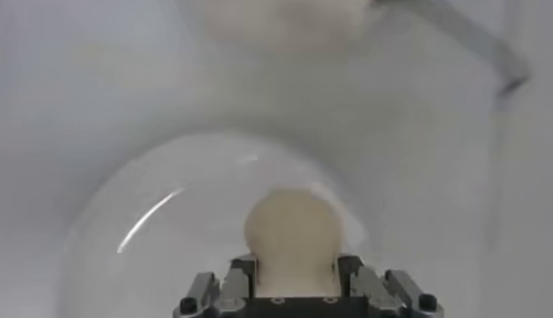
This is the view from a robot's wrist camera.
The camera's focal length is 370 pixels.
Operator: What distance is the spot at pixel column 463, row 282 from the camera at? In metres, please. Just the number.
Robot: 0.451
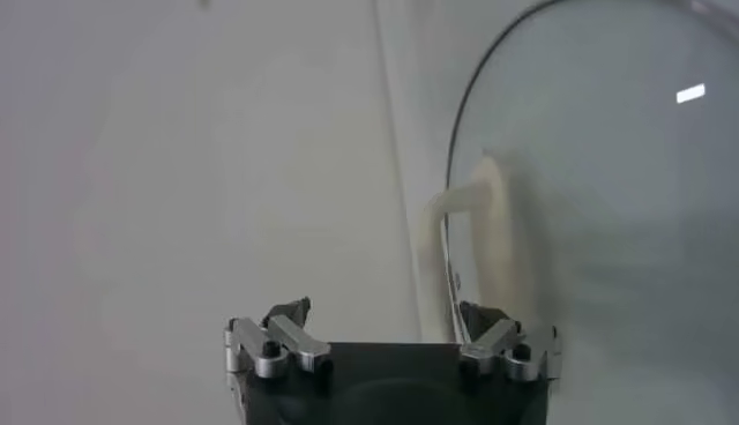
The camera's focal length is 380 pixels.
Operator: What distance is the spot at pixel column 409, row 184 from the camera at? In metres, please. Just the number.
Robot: 0.482
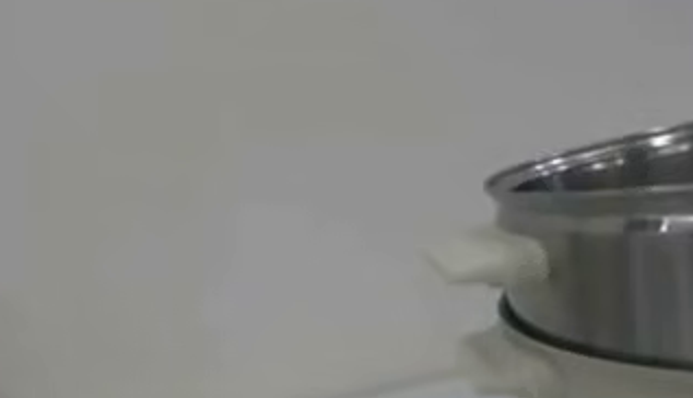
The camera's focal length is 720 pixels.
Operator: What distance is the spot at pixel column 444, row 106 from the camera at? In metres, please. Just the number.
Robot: 0.679
